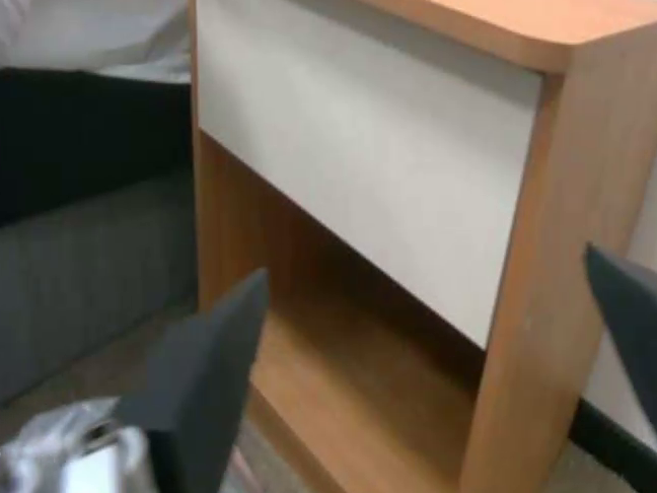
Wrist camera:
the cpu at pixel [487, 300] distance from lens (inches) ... No cpu in view.
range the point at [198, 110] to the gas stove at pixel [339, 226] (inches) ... Not in frame.
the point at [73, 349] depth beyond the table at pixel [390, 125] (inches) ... 13.3
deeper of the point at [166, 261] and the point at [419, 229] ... point at [166, 261]
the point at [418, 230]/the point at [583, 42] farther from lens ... point at [418, 230]
